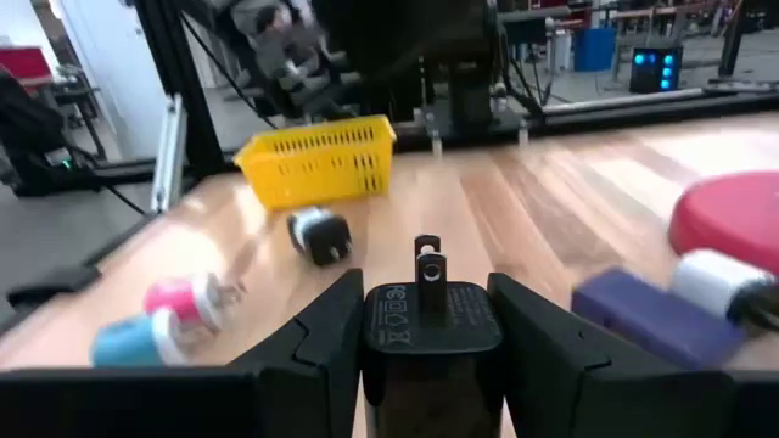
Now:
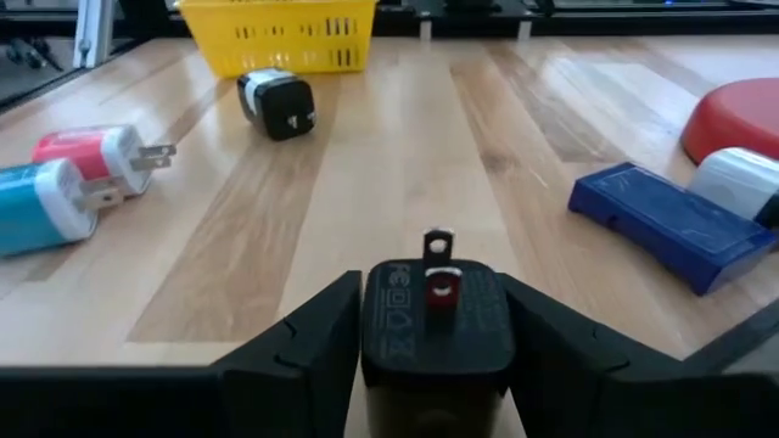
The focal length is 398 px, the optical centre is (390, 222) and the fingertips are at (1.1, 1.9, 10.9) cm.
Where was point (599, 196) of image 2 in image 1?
[593, 302]
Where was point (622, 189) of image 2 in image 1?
[612, 294]
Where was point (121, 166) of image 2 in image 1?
[208, 309]
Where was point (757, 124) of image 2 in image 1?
[725, 223]
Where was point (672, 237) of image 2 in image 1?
[655, 336]
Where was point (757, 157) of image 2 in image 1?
[721, 259]
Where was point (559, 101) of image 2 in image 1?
[558, 205]
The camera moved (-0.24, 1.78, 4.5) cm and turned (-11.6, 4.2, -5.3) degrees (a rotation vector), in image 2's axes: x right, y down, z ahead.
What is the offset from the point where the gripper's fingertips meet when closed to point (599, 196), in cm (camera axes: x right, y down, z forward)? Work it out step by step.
Match in image 1: (593, 302)
Lens distortion: small
Corrected for the turn = (593, 302) rotated by (11.6, -4.2, 5.3) degrees = (549, 235)
Shift in x = 549 - 599 = -50 px
Pixels from centre = 549 - 390 = 159 px
Depth = (focal length * move right - pixels from centre * move ahead) / shift = (398 * (-0.24) - 159 * 4.5) / (-50) = (-95.52 - 715.5) / (-50) = -811.02 / (-50) = 16.2 cm
Right of the camera = (x - centre x) * depth / focal length = (599 - 390) * 16.2 / 398 = 8.5 cm
Down from the camera = (y - centre y) * depth / focal length = (196 - 222) * 16.2 / 398 = -1.1 cm
From the fingertips = (right, down, depth) - fingertips = (8.5, -1.1, 16.2) - (1.1, 1.9, 10.9) = (7.4, -3.0, 5.3) cm
Between the fingers? no
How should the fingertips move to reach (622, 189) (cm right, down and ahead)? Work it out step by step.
Match in image 1: (612, 294)
Lens distortion: small
Corrected for the turn = (612, 294) rotated by (11.6, -4.2, 5.3) degrees = (568, 229)
Shift in x = 568 - 622 = -54 px
Pixels from centre = 568 - 390 = 178 px
Depth = (focal length * move right - pixels from centre * move ahead) / shift = (398 * (-0.24) - 178 * 4.5) / (-54) = (-95.52 - 801) / (-54) = -896.52 / (-54) = 16.6 cm
Right of the camera = (x - centre x) * depth / focal length = (622 - 390) * 16.6 / 398 = 9.7 cm
Down from the camera = (y - centre y) * depth / focal length = (189 - 222) * 16.6 / 398 = -1.4 cm
From the fingertips = (right, down, depth) - fingertips = (9.7, -1.4, 16.6) - (1.1, 1.9, 10.9) = (8.6, -3.3, 5.7) cm
Between the fingers? no
